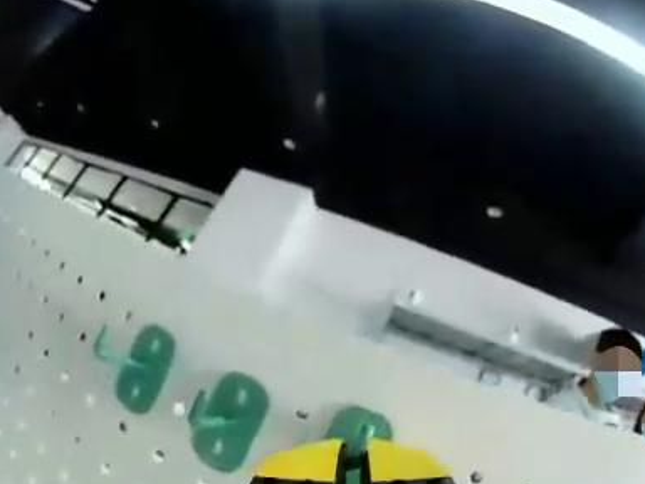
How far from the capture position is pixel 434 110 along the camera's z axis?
73.56 inches

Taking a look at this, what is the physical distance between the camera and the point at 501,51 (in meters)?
1.384

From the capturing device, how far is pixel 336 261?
2874 millimetres

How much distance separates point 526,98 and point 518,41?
331 millimetres

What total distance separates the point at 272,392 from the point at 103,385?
9.5 centimetres

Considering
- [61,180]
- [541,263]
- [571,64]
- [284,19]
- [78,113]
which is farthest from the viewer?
[61,180]

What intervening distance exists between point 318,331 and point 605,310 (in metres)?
3.283

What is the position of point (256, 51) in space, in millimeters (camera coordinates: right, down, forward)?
(-444, -1233, 2038)

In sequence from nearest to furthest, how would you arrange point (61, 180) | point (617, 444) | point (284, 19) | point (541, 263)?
point (617, 444), point (284, 19), point (541, 263), point (61, 180)

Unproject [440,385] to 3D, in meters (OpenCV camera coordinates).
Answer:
(0.049, 0.059, 0.133)

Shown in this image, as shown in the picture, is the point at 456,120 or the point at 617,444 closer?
the point at 617,444

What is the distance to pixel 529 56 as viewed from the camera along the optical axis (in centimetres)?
132.2

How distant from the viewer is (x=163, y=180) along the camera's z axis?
3876 mm

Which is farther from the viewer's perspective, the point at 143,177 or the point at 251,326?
the point at 143,177

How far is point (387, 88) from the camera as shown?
74.47 inches

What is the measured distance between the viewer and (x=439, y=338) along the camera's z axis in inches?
87.73

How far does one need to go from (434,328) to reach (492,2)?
185.8 cm

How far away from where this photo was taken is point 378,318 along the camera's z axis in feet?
8.505

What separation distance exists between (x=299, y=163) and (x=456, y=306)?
165.5cm

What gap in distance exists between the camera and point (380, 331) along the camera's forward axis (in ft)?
8.257

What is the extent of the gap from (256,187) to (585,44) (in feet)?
8.675

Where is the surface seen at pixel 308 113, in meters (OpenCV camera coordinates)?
(-0.107, -0.878, 2.323)

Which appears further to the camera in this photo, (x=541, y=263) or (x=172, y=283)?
(x=541, y=263)
